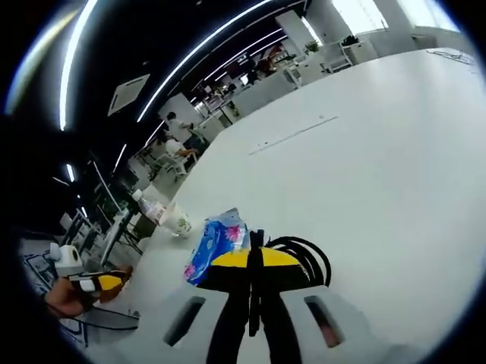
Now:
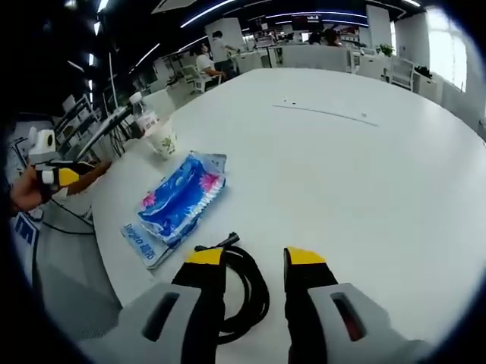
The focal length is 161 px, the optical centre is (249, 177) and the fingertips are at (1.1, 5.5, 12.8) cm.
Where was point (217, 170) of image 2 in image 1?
[236, 220]
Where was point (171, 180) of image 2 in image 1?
[201, 248]
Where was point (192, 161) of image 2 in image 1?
[213, 224]
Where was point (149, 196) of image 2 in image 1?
[188, 268]
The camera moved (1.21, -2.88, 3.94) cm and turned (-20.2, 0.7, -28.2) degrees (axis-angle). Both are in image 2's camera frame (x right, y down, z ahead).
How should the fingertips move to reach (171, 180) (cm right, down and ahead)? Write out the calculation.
Match in image 1: (201, 248)
Lens distortion: too large to triangulate
Estimated depth: about 25.8 cm
Right of the camera: about -13.7 cm
Down from the camera: about 0.5 cm
Offset = (right, down, depth) - fingertips = (-13.7, 0.5, 25.8) - (1.1, 5.5, 12.8) = (-14.8, -5.0, 13.0) cm
Would closing now pinch that exact spot? no
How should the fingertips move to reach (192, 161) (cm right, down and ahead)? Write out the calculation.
Match in image 1: (213, 224)
Lens distortion: too large to triangulate
Estimated depth: about 23.9 cm
Right of the camera: about -8.9 cm
Down from the camera: about -2.5 cm
Offset = (right, down, depth) - fingertips = (-8.9, -2.5, 23.9) - (1.1, 5.5, 12.8) = (-10.0, -8.0, 11.1) cm
Would closing now pinch that exact spot? no
